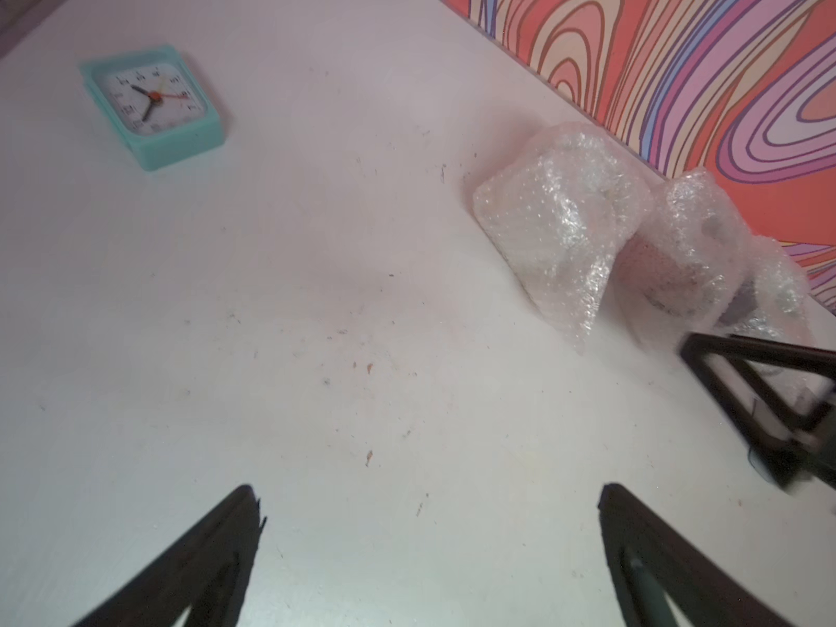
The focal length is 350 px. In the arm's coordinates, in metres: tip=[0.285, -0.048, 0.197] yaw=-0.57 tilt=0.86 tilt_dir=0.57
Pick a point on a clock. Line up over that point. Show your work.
Clock: at (152, 105)
Spot straight below the gripper: (318, 453)
Offset right in the picture ≈ -0.129 m
Offset up in the picture ≈ 0.213 m
Picture right, in the arm's axes = (cos(yaw), sin(yaw)) = (cos(-0.57), sin(-0.57)) = (0.842, -0.540)
Picture up, in the arm's axes = (-sin(yaw), cos(yaw)) = (0.540, 0.842)
Move = offset right × picture right + offset up × picture up = -0.129 × (0.842, -0.540) + 0.213 × (0.540, 0.842) = (0.006, 0.249) m
Goal = tip + move = (0.285, -0.048) + (0.006, 0.249) = (0.291, 0.201) m
Length of the move = √(0.006² + 0.249²) = 0.249 m
Lined up already (within 0.02 m)? 0.249 ≥ 0.02, so no
